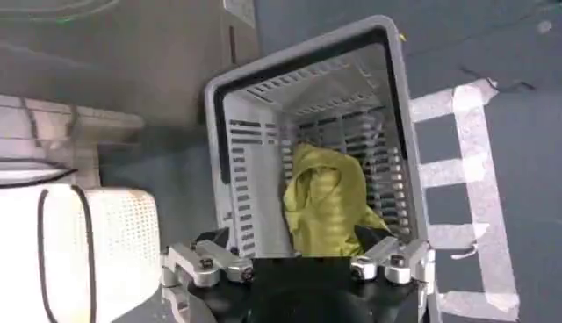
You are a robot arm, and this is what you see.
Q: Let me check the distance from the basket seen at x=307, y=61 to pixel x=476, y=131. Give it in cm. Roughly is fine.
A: That's roughly 31 centimetres.
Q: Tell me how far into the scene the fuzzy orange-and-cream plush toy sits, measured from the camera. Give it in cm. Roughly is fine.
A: The camera can't see the fuzzy orange-and-cream plush toy from here.
